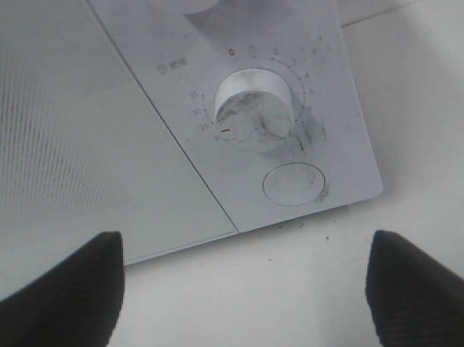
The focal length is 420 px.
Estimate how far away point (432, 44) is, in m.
0.370
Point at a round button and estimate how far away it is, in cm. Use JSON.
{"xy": [295, 184], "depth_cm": 24.3}
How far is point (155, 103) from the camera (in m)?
0.206
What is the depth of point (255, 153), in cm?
22.7
